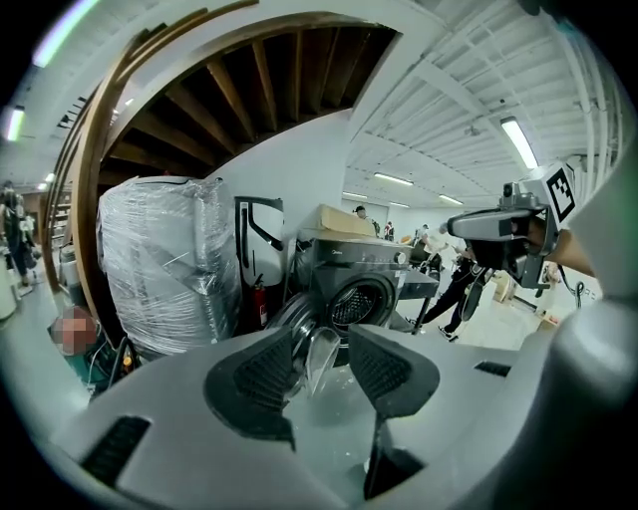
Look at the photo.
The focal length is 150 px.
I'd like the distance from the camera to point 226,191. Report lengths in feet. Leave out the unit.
2.2
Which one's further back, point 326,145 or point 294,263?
point 326,145
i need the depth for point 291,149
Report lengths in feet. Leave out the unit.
5.0
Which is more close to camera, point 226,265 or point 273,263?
point 226,265
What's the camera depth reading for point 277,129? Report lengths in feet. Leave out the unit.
4.6
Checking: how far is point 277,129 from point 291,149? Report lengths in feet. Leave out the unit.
1.0
